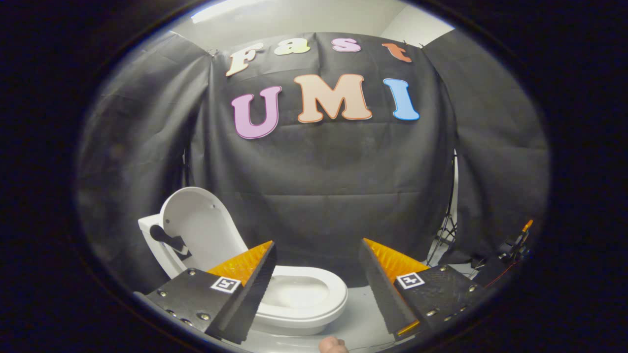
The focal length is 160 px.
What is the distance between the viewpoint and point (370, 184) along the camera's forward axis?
72.5 centimetres

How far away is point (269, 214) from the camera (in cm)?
80.4

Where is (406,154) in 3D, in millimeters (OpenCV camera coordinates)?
(450, -126, 695)

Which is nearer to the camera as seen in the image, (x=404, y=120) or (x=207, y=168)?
(x=404, y=120)

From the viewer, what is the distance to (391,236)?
2.365ft

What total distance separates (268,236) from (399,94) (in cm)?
114.4

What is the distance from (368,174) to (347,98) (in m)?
0.453

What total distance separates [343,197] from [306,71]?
2.708ft

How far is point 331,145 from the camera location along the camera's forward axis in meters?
0.747

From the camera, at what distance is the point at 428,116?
2.141 feet

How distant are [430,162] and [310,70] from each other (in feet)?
2.854

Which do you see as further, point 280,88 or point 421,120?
point 280,88

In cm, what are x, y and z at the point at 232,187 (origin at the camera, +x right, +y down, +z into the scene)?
(-46.0, 6.6, 83.6)

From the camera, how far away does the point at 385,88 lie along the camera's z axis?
690 mm

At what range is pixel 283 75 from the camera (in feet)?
2.468

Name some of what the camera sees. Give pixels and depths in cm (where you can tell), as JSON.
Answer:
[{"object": "pale floor", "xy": [363, 319]}, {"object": "black cloth wall", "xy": [318, 196], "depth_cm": 76.0}, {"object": "toilet lid", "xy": [200, 231]}, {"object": "thin dark tripod stand", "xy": [444, 235]}, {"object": "white toilet", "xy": [299, 302]}]

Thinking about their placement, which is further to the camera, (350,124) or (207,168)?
(207,168)

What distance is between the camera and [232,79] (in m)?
0.790
